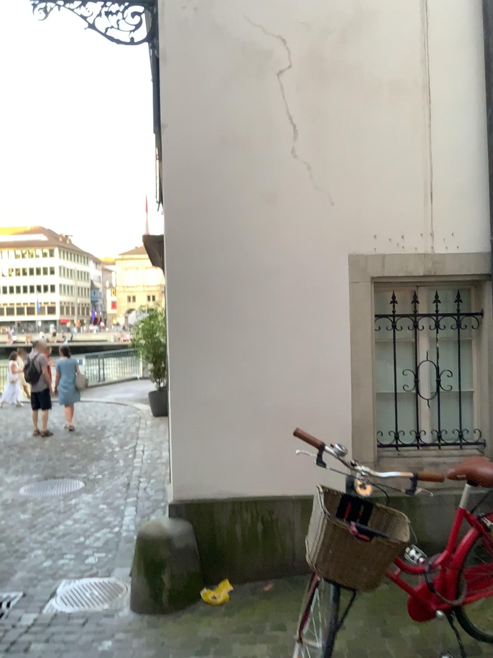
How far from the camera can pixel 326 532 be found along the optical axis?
2.06 meters

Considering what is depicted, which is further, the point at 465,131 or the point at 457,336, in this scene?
the point at 457,336

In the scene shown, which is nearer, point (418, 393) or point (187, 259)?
point (187, 259)

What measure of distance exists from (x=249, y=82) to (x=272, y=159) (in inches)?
20.8

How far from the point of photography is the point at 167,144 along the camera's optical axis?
11.8ft

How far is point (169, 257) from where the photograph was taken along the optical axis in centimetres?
360

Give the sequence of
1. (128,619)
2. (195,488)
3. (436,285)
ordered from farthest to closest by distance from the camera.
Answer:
(436,285) → (195,488) → (128,619)

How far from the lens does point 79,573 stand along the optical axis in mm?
3916

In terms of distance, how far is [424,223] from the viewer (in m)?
3.66

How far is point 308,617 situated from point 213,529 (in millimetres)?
1001

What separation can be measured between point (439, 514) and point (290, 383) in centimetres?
124

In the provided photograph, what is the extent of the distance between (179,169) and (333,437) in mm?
2029

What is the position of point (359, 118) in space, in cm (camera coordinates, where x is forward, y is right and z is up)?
(364, 76, 135)

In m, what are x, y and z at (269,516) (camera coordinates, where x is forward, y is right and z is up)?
(3.61, 0.16, -1.28)

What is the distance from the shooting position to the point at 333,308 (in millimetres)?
3646

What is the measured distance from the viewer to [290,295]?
143 inches

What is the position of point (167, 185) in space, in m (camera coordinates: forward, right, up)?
(3.65, -0.52, 0.91)

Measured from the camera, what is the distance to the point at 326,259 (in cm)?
363

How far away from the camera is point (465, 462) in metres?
2.34

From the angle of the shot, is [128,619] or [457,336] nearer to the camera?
[128,619]

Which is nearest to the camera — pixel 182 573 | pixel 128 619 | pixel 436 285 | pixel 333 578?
pixel 333 578

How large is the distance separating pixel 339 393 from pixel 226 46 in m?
2.40

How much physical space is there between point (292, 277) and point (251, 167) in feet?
2.53
